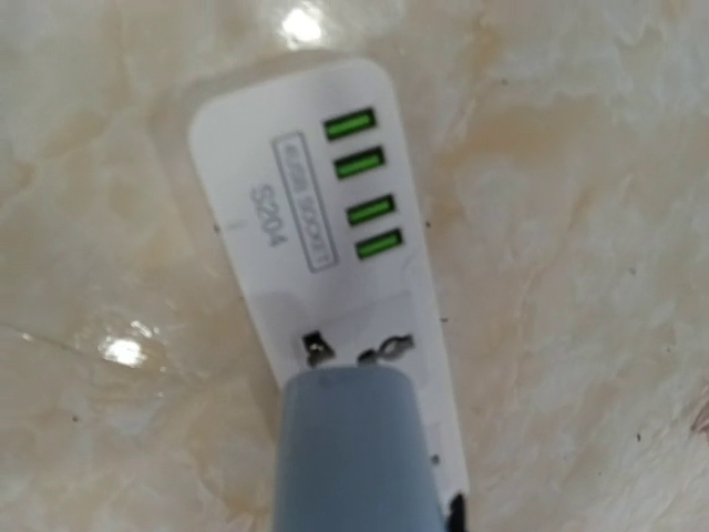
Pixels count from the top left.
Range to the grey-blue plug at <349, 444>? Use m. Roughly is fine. 0.09 m.
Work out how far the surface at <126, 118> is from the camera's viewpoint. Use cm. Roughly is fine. Roughly 14 cm from the viewpoint.
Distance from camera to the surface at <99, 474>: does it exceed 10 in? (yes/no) No
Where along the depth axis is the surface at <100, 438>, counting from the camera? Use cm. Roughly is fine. The surface at <100, 438> sits about 17 cm away.
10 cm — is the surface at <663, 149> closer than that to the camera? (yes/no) No
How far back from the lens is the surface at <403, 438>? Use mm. Estimated at 91 mm.
